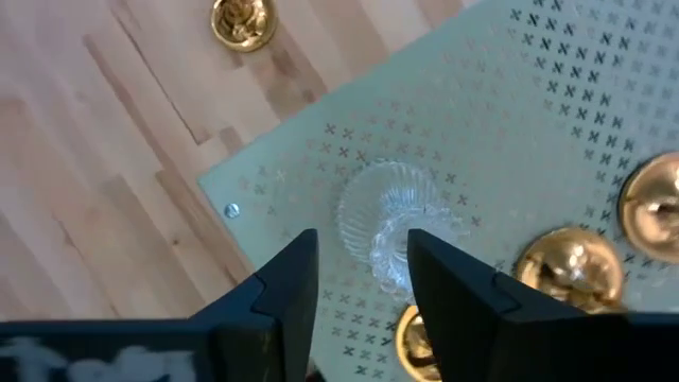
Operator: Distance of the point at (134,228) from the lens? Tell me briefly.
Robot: The estimated depth of the point at (134,228) from the camera is 0.374 metres.
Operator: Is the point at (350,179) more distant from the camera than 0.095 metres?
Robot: yes
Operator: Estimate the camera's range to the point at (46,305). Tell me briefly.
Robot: The distance between the lens and the point at (46,305) is 0.383 metres.
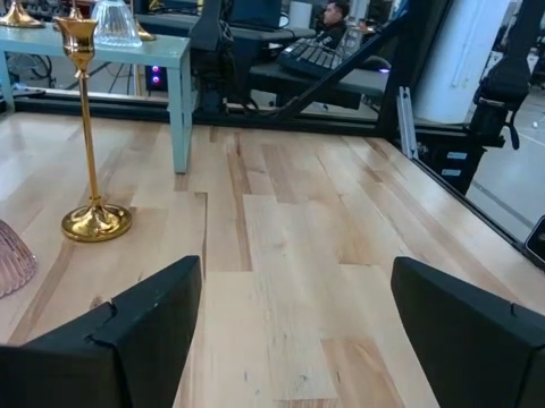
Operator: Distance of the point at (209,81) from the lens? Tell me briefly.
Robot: The estimated depth of the point at (209,81) from the camera is 0.680 metres.
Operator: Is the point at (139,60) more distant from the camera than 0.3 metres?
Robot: yes
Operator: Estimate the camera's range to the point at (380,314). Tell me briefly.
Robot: The distance between the lens and the point at (380,314) is 0.302 metres.
